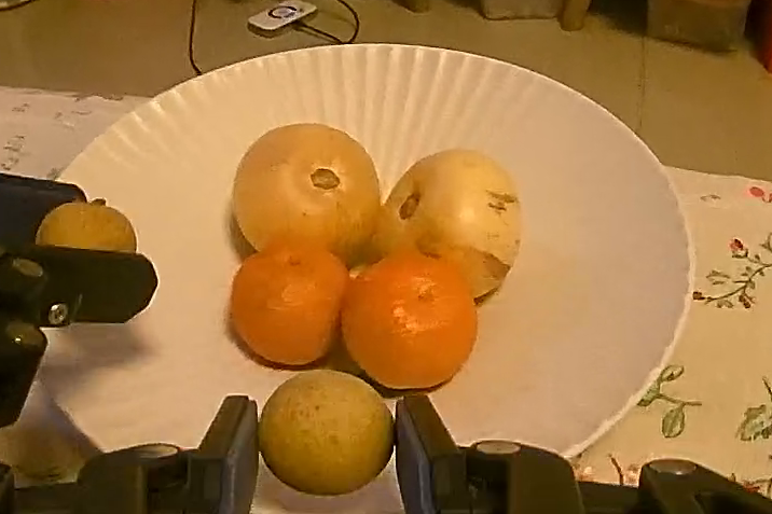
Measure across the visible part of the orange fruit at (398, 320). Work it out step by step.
Physical size ≈ 3.8 cm
Edges: (341, 320), (477, 320)
Apparent size = 477 − 341 = 136 px
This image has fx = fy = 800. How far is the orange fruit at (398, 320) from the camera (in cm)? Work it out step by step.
Distance = focal length × physical size ÷ apparent size = 800 × 3.8 ÷ 136 = 22.4 cm
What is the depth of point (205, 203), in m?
0.292
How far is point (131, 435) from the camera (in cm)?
19.6
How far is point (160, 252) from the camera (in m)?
0.273
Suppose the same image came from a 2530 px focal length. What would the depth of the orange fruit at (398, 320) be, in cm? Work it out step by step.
Distance = focal length × physical size ÷ apparent size = 2530 × 3.8 ÷ 136 = 70.7 cm
